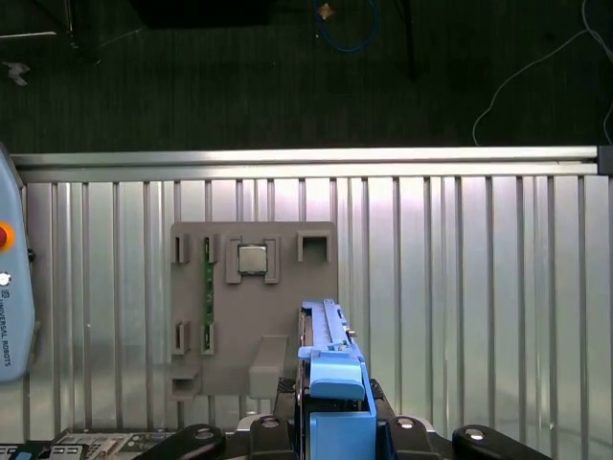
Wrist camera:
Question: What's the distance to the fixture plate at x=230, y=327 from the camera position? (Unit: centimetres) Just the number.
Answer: 47.0

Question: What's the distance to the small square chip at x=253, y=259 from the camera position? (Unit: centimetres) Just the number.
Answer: 45.9

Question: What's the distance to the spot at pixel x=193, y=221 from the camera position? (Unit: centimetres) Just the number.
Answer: 47.8

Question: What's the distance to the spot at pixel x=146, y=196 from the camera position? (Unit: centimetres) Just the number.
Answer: 48.0

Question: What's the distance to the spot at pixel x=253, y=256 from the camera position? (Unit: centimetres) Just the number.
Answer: 45.9

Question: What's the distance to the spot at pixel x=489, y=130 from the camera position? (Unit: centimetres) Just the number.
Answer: 130.8

